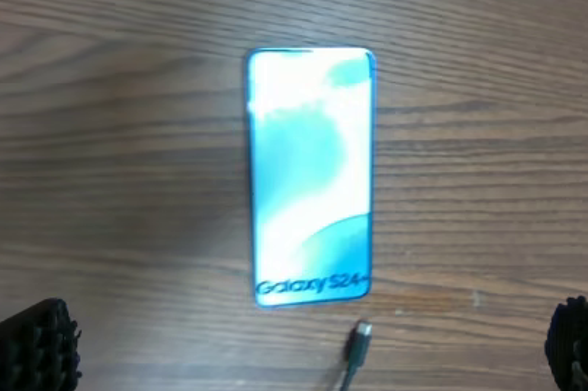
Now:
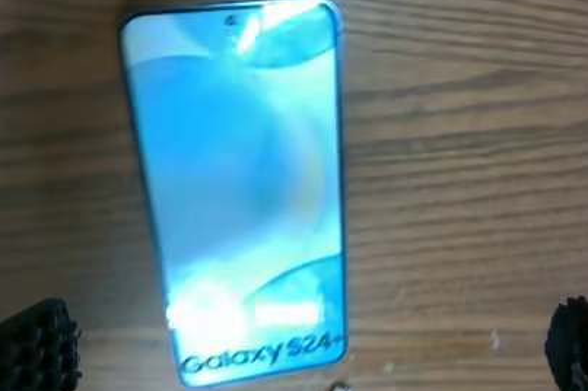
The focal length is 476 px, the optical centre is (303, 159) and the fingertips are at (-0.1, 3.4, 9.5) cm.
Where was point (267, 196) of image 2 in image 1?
[325, 169]
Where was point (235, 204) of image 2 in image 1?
[304, 173]
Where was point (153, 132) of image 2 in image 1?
[260, 123]
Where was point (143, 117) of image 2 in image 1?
[255, 114]
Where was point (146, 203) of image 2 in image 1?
[249, 168]
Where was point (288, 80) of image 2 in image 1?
[342, 98]
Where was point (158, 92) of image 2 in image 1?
[266, 99]
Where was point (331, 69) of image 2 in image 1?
[368, 92]
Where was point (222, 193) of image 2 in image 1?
[297, 165]
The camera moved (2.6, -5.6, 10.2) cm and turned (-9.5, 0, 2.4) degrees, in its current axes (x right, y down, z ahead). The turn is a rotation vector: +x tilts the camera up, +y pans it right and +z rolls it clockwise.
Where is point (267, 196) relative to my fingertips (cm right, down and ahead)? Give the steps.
Same point in image 1: (325, 169)
Lens distortion: small
Corrected for the turn = (325, 169) rotated by (9.5, 0, -2.4) degrees = (324, 89)
Shift in y = 89 - 196 = -107 px
Pixels from centre = 89 - 159 = -70 px
Depth = (focal length * move down - pixels from centre * move ahead) / shift = (476 * (-5.6) - (-70) * 10.2) / (-107) = (-2665.6 - (-714)) / (-107) = -1951.6 / (-107) = 18.2 cm
Right of the camera = (x - centre x) * depth / focal length = (267 - 303) * 18.2 / 476 = -1.4 cm
Down from the camera = (y - centre y) * depth / focal length = (196 - 159) * 18.2 / 476 = 1.4 cm
From the fingertips = (right, down, depth) - fingertips = (-1.4, 1.4, 18.2) - (-0.1, 3.4, 9.5) = (-1.3, -2.0, 8.7) cm
If I closed now, would that point be between the fingertips? no
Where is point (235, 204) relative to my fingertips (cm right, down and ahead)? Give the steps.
Same point in image 1: (304, 173)
Lens distortion: small
Corrected for the turn = (304, 173) rotated by (9.5, 0, -2.4) degrees = (303, 94)
Shift in y = 94 - 204 = -110 px
Pixels from centre = 94 - 159 = -65 px
Depth = (focal length * move down - pixels from centre * move ahead) / shift = (476 * (-5.6) - (-65) * 10.2) / (-110) = (-2665.6 - (-663)) / (-110) = -2002.6 / (-110) = 18.2 cm
Right of the camera = (x - centre x) * depth / focal length = (235 - 303) * 18.2 / 476 = -2.6 cm
Down from the camera = (y - centre y) * depth / focal length = (204 - 159) * 18.2 / 476 = 1.7 cm
From the fingertips = (right, down, depth) - fingertips = (-2.6, 1.7, 18.2) - (-0.1, 3.4, 9.5) = (-2.5, -1.7, 8.7) cm
If I closed now, would that point be between the fingertips? no
